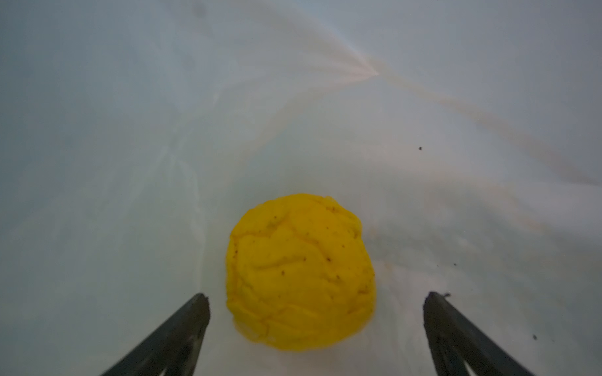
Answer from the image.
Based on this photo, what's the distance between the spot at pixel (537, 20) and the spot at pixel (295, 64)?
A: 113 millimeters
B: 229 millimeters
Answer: B
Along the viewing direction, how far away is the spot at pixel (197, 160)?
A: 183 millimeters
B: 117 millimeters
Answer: A
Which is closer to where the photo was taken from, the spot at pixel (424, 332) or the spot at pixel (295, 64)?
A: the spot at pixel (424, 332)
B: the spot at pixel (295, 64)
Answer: A
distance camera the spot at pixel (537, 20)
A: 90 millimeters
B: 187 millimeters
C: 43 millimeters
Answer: B
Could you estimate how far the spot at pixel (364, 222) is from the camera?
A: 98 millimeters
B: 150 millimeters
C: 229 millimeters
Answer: B
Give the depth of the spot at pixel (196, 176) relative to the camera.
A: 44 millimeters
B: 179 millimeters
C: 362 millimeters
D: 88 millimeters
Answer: B
